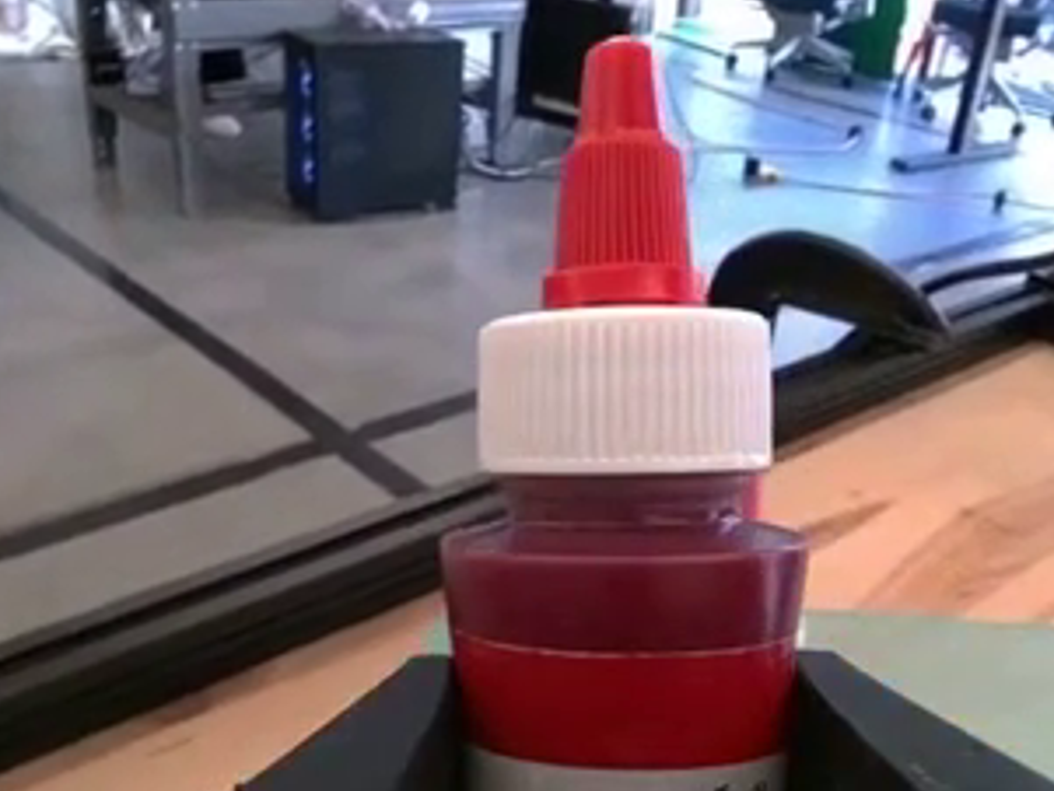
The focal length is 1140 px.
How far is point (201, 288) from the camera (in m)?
2.668
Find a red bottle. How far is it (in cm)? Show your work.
Position in the image: (625, 593)
Edges: (446, 586), (800, 586)
Span in the image = 800 - 446 = 354 px
Physical span ~ 3.0 cm
Distance = focal length * physical span / span in the image = 1140 * 3.0 / 354 = 9.7 cm
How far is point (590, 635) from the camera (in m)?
0.090
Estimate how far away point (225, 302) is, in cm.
259.4
